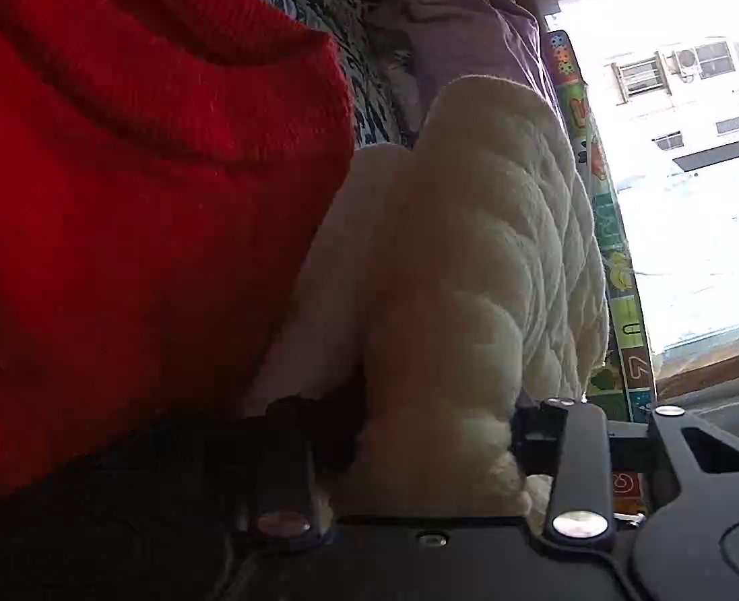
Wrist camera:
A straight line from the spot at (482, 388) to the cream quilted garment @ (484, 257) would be 3.0 cm long.
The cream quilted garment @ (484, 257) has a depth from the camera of 11.0 cm.
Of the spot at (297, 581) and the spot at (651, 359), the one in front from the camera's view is the spot at (297, 581).
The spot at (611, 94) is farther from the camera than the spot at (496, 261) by 114.7 cm.
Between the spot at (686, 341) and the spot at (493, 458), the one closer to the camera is the spot at (493, 458).
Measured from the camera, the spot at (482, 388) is 10.0 cm away.
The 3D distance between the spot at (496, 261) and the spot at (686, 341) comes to 177.0 cm.
